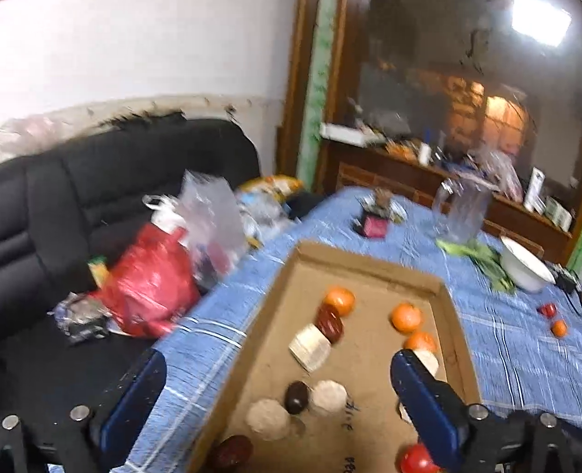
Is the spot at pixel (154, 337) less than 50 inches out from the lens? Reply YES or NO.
YES
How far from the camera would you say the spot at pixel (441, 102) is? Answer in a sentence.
I'd say 41.6 inches.
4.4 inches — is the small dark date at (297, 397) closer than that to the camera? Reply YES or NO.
NO
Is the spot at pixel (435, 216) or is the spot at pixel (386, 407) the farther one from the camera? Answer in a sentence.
That's the spot at pixel (435, 216).
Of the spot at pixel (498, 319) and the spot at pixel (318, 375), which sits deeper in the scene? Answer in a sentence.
That would be the spot at pixel (498, 319).
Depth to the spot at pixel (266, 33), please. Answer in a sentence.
It's roughly 53.4 inches from the lens.
